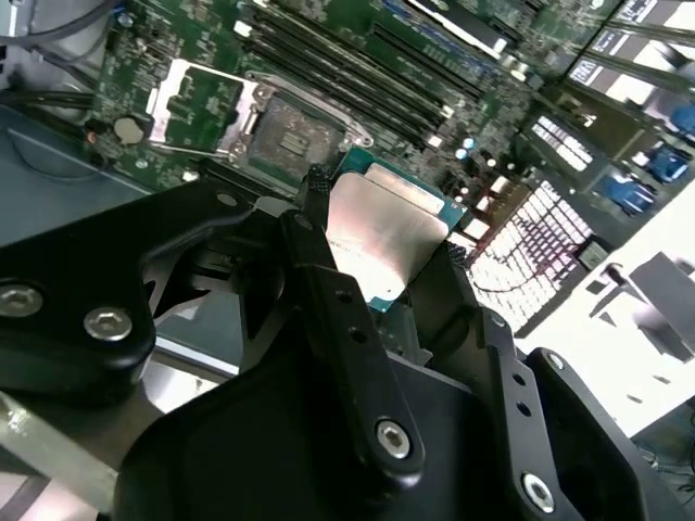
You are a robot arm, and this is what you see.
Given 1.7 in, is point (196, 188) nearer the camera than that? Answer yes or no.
no
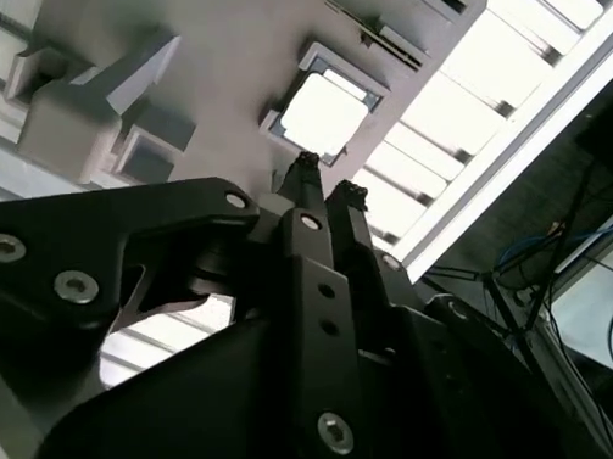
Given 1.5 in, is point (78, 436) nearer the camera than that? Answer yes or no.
no
